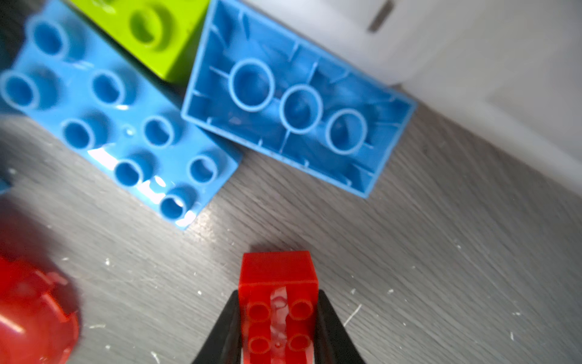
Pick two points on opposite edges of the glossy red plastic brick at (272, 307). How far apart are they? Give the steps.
Physical size ≈ 3.0 cm
Edges: (240, 307), (316, 307)
Apparent size = 316 − 240 = 76 px
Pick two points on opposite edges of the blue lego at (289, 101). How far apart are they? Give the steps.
Physical size ≈ 6.3 cm
Edges: (197, 53), (389, 154)
Apparent size = √((389 − 197)² + (154 − 53)²) = 217 px
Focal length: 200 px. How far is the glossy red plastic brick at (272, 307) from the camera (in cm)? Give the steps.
Depth = focal length × physical size ÷ apparent size = 200 × 3.0 ÷ 76 = 7.9 cm
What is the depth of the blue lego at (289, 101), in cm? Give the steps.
Depth = focal length × physical size ÷ apparent size = 200 × 6.3 ÷ 217 = 5.8 cm
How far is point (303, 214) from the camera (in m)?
0.096
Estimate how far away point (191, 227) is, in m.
0.094
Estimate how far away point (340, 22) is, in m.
0.047
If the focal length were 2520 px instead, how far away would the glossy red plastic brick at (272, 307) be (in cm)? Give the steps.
Depth = focal length × physical size ÷ apparent size = 2520 × 3.0 ÷ 76 = 99.5 cm
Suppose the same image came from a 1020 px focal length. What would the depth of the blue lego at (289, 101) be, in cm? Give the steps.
Depth = focal length × physical size ÷ apparent size = 1020 × 6.3 ÷ 217 = 29.6 cm
